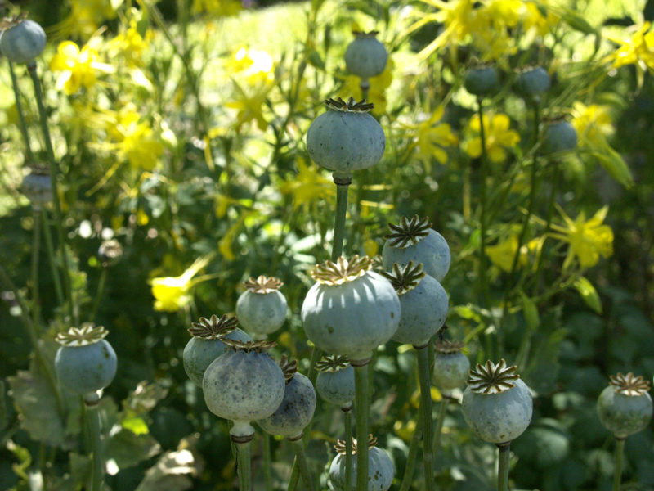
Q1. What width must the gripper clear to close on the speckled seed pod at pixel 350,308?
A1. ~4.7 centimetres

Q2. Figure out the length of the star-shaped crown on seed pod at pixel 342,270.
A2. ~2.8 centimetres

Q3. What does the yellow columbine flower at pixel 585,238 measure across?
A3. ~6.2 centimetres

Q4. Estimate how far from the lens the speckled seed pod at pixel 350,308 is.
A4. ~43.4 centimetres

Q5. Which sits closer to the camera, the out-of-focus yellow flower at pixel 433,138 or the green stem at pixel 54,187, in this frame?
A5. the green stem

